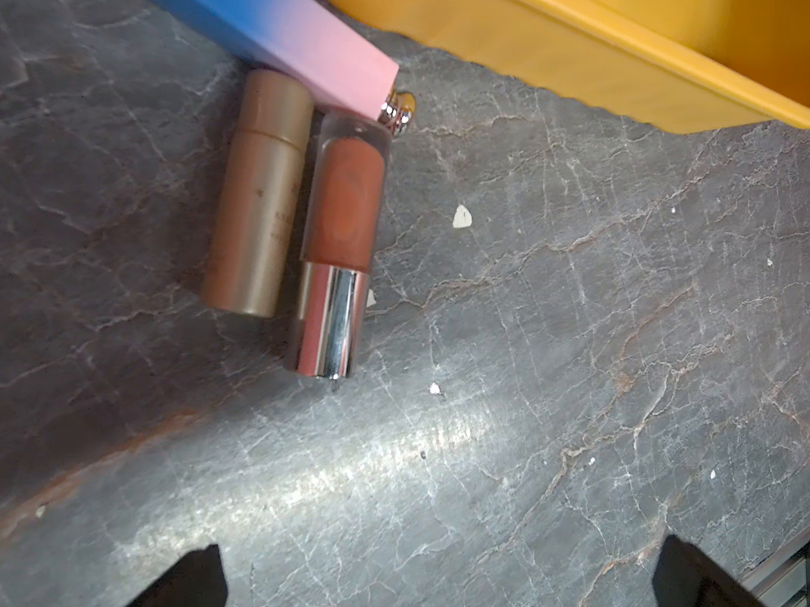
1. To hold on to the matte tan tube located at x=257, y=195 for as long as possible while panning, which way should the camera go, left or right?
left
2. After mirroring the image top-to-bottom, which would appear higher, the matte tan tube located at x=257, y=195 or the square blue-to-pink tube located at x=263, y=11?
the matte tan tube
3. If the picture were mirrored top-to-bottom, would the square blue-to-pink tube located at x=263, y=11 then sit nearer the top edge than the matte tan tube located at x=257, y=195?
no
